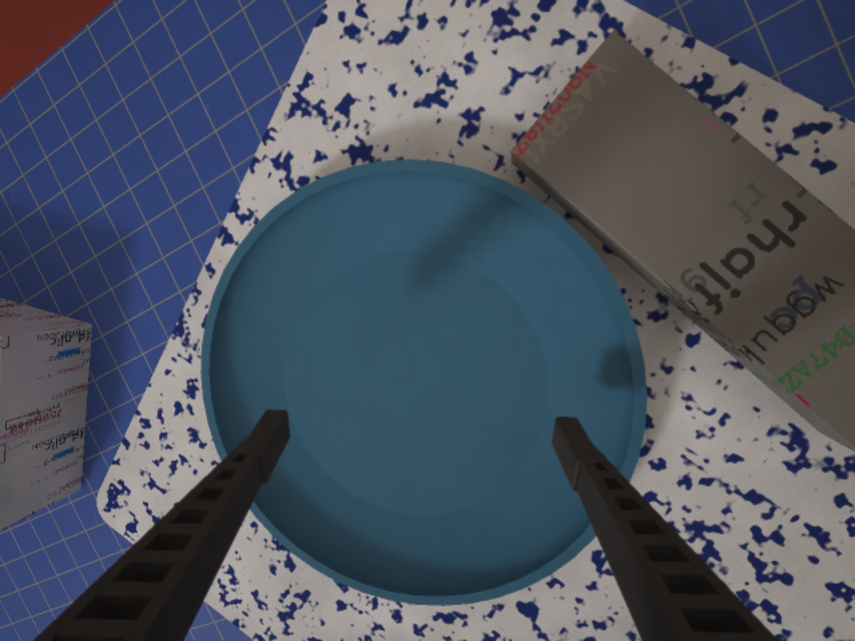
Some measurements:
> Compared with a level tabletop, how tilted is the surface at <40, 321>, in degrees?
90
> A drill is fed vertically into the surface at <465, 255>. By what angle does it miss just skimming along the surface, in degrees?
79
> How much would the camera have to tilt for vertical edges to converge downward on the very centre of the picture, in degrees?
14
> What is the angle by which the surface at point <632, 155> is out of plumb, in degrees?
90
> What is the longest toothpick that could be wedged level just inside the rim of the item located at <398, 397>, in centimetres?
20
